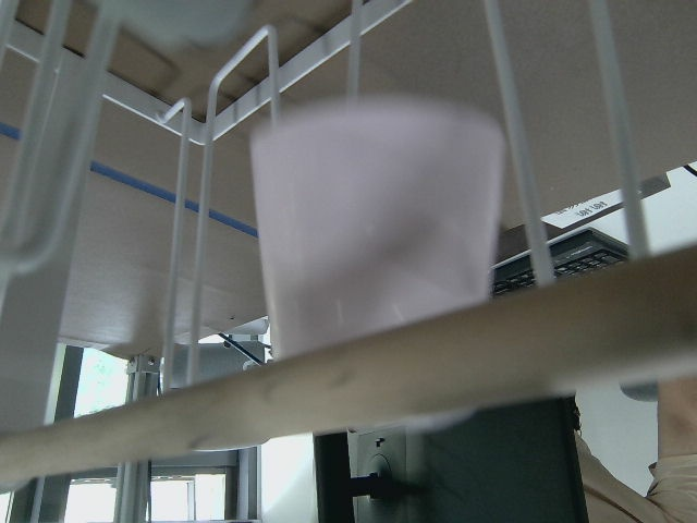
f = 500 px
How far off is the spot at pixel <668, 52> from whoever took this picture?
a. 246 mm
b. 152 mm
a. 246 mm
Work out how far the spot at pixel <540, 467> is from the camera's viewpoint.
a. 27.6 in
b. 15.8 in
b. 15.8 in
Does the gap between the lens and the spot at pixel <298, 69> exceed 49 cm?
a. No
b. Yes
a. No
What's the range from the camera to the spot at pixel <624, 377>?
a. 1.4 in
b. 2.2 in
b. 2.2 in
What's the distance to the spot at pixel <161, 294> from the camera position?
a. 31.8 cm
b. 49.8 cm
b. 49.8 cm
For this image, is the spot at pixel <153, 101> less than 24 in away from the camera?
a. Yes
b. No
a. Yes
